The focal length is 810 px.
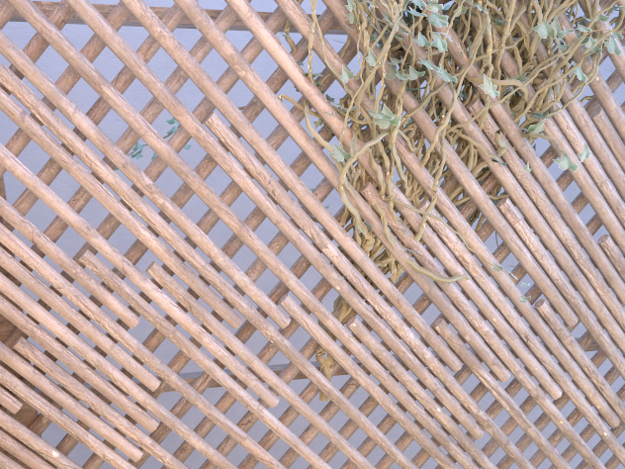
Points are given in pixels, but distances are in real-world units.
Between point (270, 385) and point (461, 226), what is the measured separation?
0.61 meters

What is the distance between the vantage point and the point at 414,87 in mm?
2140

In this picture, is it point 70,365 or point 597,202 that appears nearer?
point 70,365

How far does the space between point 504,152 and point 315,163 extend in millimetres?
488

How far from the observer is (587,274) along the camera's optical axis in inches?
90.4

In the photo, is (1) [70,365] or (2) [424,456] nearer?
(1) [70,365]

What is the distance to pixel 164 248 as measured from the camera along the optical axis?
1.89 metres

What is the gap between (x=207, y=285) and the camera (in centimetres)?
193

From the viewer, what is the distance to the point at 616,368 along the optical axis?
2.38m

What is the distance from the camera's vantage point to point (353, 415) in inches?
81.9

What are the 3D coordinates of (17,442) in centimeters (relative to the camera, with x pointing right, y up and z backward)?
(-67, -45, -180)

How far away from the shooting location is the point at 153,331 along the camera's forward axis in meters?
1.96

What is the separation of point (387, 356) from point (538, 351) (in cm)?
46

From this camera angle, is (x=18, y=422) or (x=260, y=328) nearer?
(x=18, y=422)

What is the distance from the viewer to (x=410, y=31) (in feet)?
6.60

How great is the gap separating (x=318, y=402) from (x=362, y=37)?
190 centimetres

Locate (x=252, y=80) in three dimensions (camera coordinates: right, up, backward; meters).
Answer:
(-0.13, 0.30, -1.94)

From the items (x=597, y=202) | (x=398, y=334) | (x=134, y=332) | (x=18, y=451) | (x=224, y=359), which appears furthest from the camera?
(x=134, y=332)

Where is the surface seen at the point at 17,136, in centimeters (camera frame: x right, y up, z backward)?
(-61, 19, -184)

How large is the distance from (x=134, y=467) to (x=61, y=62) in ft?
5.88

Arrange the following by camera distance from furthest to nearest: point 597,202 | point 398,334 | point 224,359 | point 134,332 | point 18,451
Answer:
point 134,332 → point 597,202 → point 398,334 → point 224,359 → point 18,451

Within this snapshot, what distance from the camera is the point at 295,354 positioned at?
2.01 metres

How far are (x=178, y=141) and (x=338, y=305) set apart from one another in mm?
533
